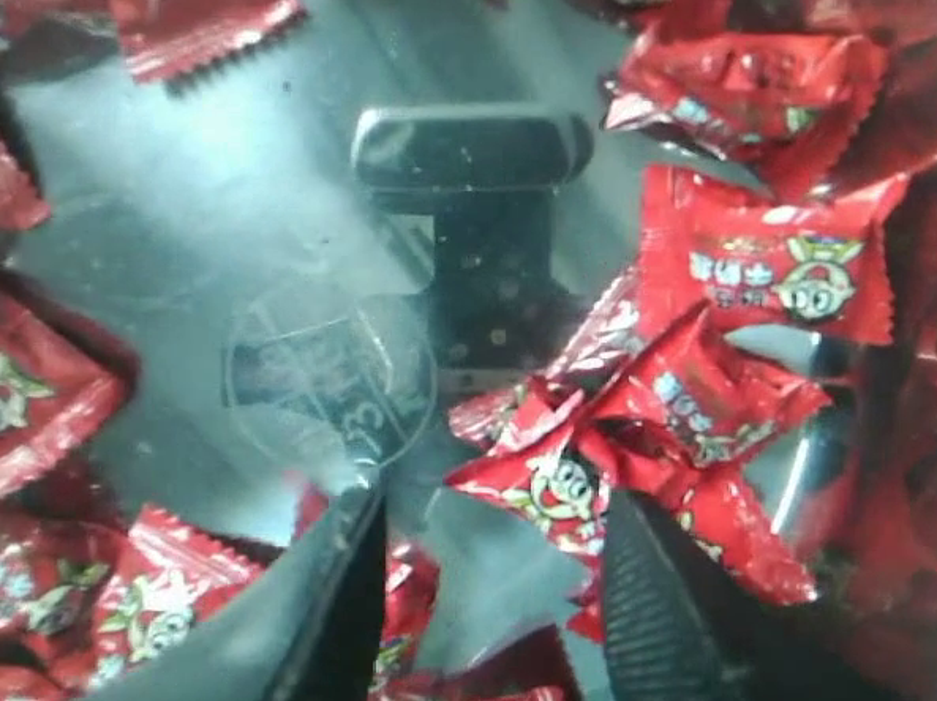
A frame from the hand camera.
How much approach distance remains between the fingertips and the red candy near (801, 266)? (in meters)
0.016 m
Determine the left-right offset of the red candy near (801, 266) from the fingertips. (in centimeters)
Right by 4.7 cm
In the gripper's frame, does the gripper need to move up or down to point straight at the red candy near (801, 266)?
Up
